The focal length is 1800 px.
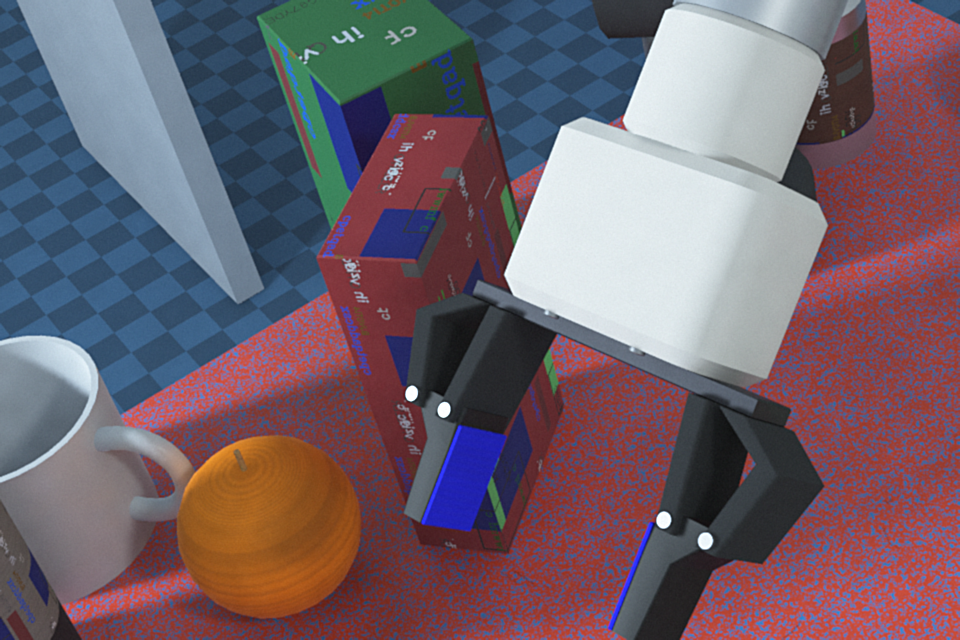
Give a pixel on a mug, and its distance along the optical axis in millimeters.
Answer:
(83, 477), 739 millimeters

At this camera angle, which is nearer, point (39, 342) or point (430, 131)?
point (430, 131)

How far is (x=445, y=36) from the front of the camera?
2.439 feet

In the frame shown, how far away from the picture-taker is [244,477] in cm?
70.1

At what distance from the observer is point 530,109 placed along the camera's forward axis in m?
2.468

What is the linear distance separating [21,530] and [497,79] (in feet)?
6.119

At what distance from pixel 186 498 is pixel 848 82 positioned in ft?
1.202

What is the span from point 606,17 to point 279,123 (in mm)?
1872

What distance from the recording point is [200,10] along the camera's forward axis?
2.864 metres

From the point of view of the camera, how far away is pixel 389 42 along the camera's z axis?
0.749 metres

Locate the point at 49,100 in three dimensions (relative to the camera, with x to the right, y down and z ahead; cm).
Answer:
(-66.2, -33.7, 276.0)

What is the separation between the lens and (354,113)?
0.730 metres

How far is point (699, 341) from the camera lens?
1.661 ft

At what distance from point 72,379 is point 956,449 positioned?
0.379 m

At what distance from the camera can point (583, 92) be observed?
247.0 cm

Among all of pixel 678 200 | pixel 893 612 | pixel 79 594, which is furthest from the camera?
pixel 79 594

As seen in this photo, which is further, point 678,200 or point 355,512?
point 355,512

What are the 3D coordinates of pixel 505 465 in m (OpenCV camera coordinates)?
(0.010, 0.059, 0.724)
